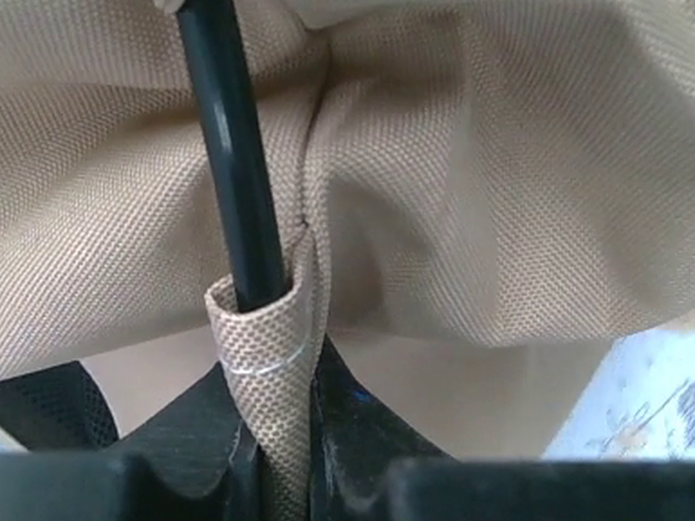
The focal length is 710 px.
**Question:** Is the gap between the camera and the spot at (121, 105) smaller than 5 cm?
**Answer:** No

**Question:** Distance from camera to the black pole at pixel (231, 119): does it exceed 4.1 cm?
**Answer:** Yes

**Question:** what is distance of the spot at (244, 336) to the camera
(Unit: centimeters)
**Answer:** 8.0 cm

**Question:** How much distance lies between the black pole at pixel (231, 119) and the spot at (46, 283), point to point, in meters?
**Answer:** 0.051 m

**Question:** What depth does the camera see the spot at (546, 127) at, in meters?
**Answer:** 0.108 m

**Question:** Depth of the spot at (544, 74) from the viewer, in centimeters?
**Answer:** 10.2 cm

